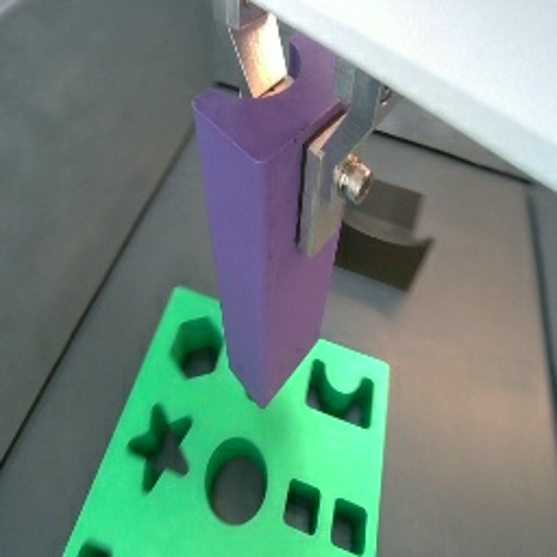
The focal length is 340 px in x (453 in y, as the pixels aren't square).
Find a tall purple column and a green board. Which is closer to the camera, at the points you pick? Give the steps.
Tall purple column: pixel (273, 296), depth ≈ 16.2 cm
Green board: pixel (316, 451), depth ≈ 29.7 cm
Compare the depths: 16.2 < 29.7
Closer to the camera: tall purple column
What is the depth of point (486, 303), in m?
0.434
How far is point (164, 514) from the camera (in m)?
0.269
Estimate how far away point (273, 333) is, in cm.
18.2
